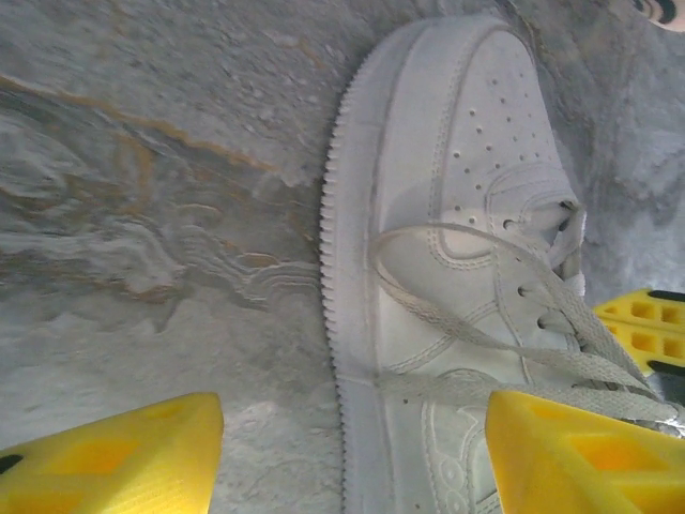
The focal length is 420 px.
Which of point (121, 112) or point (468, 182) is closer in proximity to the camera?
point (121, 112)

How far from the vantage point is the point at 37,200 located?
0.118 meters

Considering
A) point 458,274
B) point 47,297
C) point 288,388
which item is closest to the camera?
point 47,297

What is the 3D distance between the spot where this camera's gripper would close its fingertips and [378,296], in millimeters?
68

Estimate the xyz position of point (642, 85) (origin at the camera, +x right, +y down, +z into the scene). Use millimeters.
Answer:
(272, -159, 382)

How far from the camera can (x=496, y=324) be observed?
0.512 ft

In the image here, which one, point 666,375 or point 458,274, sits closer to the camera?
point 458,274

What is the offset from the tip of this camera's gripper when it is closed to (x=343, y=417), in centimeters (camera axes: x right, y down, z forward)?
(-0.3, 3.8, 9.9)

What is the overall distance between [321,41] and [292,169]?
5.4 cm

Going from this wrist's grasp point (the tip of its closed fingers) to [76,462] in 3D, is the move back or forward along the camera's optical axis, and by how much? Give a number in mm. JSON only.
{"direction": "back", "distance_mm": 25}

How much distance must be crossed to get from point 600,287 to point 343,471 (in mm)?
291

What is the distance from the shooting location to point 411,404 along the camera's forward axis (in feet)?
0.524

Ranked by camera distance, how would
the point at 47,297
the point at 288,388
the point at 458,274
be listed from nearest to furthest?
1. the point at 47,297
2. the point at 458,274
3. the point at 288,388

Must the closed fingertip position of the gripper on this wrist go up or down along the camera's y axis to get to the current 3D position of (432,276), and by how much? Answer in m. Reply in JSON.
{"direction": "up", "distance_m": 0.028}

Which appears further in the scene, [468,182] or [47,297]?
[468,182]

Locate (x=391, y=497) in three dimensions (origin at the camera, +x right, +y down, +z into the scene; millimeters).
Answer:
(18, 99, 172)

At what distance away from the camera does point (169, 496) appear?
0.228 ft

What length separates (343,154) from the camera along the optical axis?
0.168 metres

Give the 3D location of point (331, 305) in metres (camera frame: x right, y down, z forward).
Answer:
(-0.007, 0.020, 0.177)

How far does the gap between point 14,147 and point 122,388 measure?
0.078 m

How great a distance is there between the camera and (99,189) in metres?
0.127

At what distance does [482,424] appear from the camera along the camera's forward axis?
150mm

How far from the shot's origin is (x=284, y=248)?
0.169 metres

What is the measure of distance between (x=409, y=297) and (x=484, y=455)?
6.2cm

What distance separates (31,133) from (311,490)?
6.87 inches

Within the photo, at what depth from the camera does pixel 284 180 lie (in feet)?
0.544

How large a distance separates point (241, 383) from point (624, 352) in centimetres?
14.3
